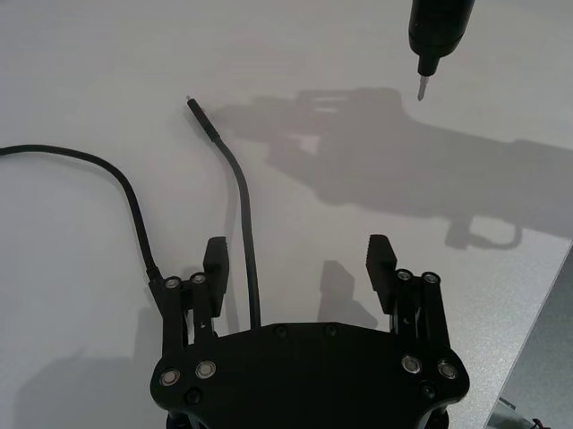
Q: which of the spot at (396, 147) and the spot at (342, 42) does the camera see from farther away
A: the spot at (342, 42)
Q: How far is the white table seen at (81, 80) from me, looking through this camera?
A: approx. 10.8 inches
Q: What is the depth value of the spot at (218, 86)?
A: approx. 10.3 inches
